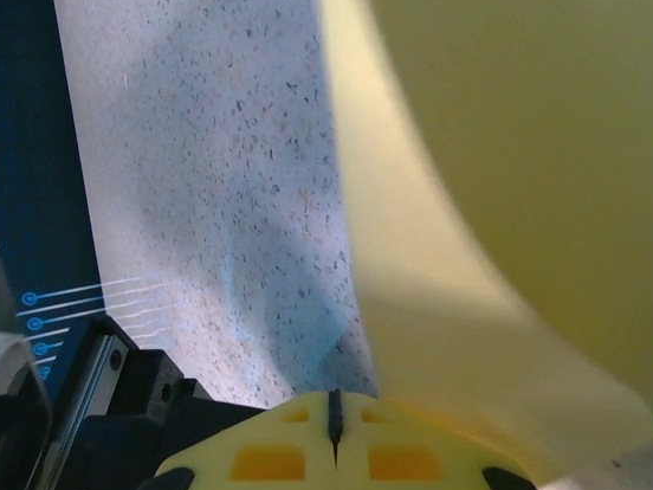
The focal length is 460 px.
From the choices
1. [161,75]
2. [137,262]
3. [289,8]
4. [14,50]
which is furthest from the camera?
[14,50]

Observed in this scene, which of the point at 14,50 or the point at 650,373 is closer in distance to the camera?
the point at 650,373

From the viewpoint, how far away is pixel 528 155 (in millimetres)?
72

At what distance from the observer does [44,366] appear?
0.642m

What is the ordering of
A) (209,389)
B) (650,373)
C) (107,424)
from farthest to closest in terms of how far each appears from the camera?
(209,389)
(107,424)
(650,373)

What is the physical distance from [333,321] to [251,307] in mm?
63

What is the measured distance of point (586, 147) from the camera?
0.067 m

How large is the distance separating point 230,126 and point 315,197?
2.57 inches

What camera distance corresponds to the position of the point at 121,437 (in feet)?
0.363

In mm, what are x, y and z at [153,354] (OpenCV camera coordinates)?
(-56, 35, 150)

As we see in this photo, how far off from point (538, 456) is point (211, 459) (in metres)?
0.056

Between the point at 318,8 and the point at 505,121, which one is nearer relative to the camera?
the point at 505,121

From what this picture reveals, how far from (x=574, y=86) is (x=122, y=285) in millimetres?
493

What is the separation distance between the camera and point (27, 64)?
58.5cm

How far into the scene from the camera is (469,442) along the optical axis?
6.9 centimetres

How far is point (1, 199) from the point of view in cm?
59.5

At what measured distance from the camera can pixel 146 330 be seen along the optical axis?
1.365 feet

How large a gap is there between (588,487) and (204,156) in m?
0.189

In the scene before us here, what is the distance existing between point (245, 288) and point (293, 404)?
0.120 metres

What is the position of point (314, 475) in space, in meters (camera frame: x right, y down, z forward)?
(-0.002, 0.031, 0.062)

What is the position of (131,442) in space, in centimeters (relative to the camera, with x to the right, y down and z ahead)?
(-4.6, 4.7, 11.0)

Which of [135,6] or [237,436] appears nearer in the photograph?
[237,436]

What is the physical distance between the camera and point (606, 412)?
69mm
